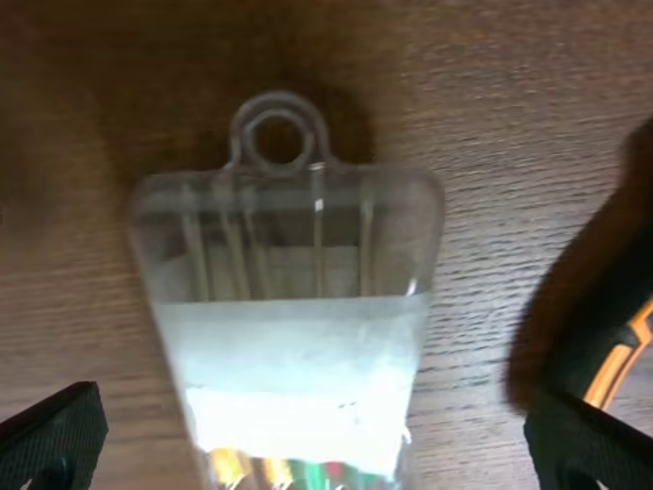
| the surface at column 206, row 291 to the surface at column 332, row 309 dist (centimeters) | 2.8 |
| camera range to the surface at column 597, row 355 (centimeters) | 12.9 |
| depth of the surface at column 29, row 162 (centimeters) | 11.7 |
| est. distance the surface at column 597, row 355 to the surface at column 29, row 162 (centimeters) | 16.9 |
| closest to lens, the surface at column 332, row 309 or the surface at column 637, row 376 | surface at column 332, row 309 |
